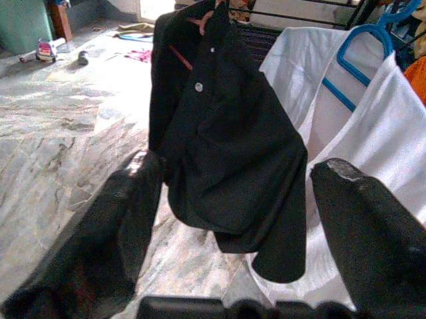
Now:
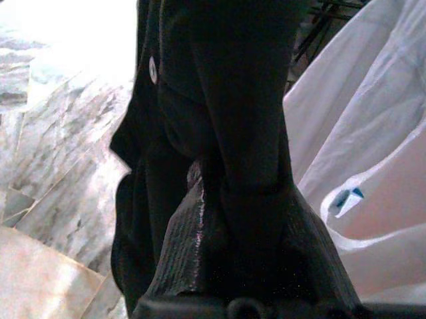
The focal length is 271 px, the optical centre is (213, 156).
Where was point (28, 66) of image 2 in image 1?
[97, 107]
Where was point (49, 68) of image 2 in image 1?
[112, 109]
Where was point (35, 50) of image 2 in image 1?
[103, 97]
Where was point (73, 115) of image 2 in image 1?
[125, 141]
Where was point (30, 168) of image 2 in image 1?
[90, 173]
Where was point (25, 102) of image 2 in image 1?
[92, 130]
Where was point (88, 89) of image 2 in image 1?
[138, 124]
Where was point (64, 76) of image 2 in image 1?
[122, 114]
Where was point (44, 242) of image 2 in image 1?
hidden
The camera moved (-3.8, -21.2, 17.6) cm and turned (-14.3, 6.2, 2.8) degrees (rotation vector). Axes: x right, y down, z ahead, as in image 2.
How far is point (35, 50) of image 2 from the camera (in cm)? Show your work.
Same point in image 1: (103, 97)
Lens distortion: small
Without the rotation = (103, 97) rotated by (14.3, -6.2, -2.8) degrees = (50, 22)
Disparity in y = 22 - 50 = -28 px
Pixels from centre = 22 - 156 = -134 px
Depth = (focal length · move down - pixels from centre · move ahead) / disparity = (271 · (-21.2) - (-134) · 17.6) / (-28) = (-5745.2 - (-2358.4)) / (-28) = -3386.8 / (-28) = 121.0 cm
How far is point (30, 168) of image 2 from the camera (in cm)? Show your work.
Same point in image 1: (90, 173)
Lens distortion: small
Without the rotation = (90, 173) rotated by (14.3, -6.2, -2.8) degrees = (50, 111)
Disparity in y = 111 - 168 = -57 px
Pixels from centre = 111 - 156 = -45 px
Depth = (focal length · move down - pixels from centre · move ahead) / disparity = (271 · (-21.2) - (-45) · 17.6) / (-57) = (-5745.2 - (-792)) / (-57) = -4953.2 / (-57) = 86.9 cm
